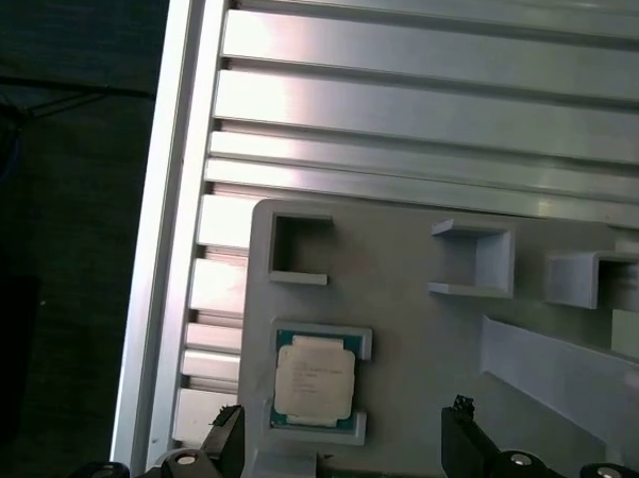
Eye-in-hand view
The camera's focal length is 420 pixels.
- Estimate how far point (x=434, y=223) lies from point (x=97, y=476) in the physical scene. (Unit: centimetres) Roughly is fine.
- About 21 centimetres.
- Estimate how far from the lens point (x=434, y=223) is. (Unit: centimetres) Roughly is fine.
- About 25 centimetres.
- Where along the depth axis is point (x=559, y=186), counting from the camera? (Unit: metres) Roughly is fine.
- About 0.26 metres.
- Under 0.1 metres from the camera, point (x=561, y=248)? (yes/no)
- No.
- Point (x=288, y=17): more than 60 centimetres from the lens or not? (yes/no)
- No.
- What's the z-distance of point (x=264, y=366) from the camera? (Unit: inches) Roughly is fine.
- About 10 inches.
